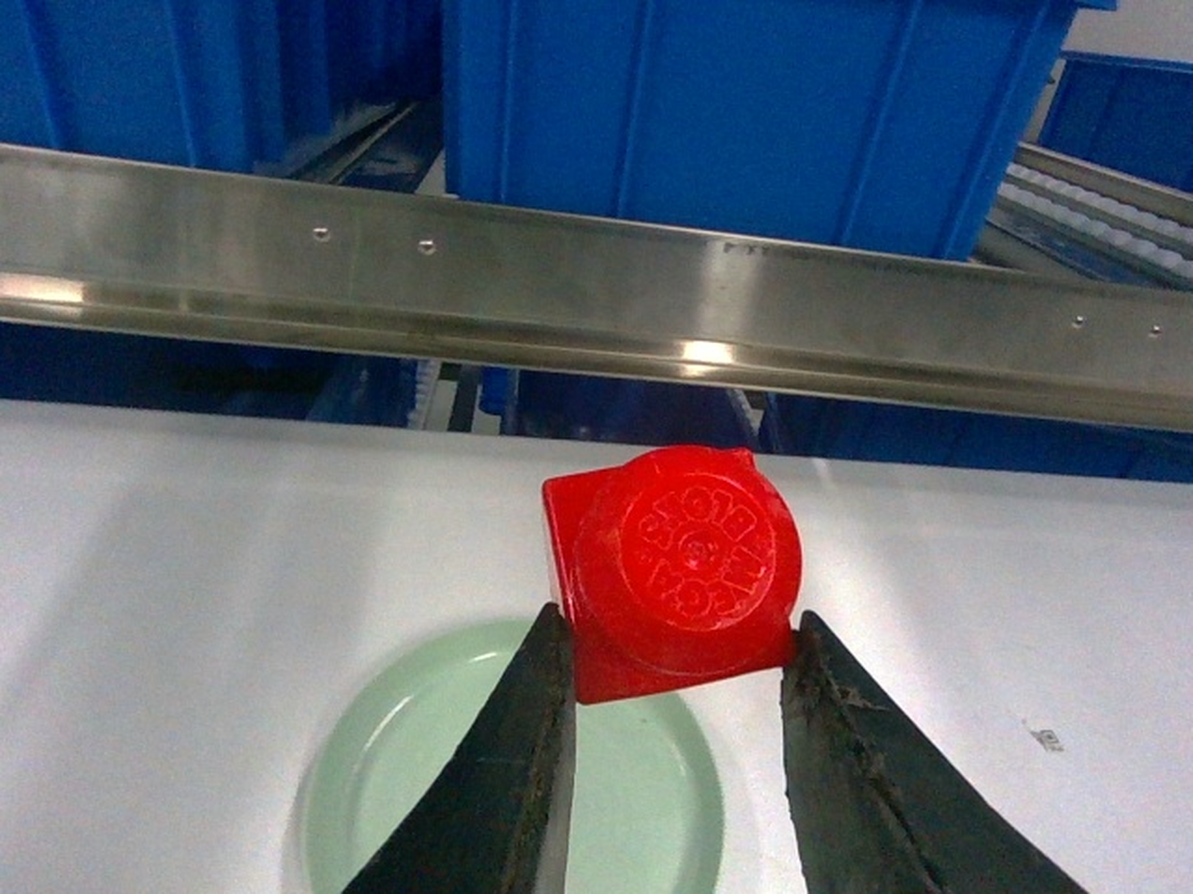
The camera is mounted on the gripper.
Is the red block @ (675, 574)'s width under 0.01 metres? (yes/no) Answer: No.
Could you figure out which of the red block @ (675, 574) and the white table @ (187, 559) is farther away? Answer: The white table.
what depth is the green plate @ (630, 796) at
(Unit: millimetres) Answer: ~351 millimetres.
